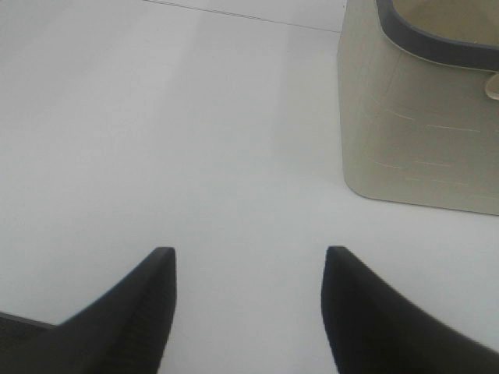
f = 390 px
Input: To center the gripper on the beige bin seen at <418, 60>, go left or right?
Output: right
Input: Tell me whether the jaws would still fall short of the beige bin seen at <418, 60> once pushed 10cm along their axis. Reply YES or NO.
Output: YES
